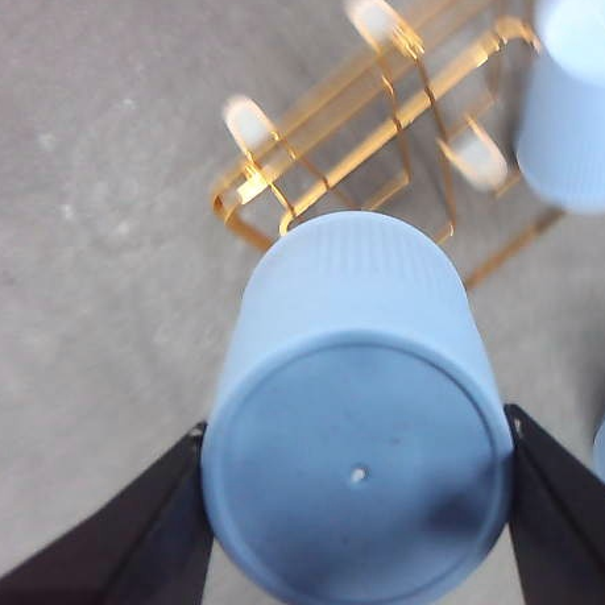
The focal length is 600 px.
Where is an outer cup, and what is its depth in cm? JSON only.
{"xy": [357, 450], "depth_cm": 10.5}
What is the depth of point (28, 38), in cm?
54.8
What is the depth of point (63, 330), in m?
0.482
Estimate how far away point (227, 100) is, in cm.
48.8
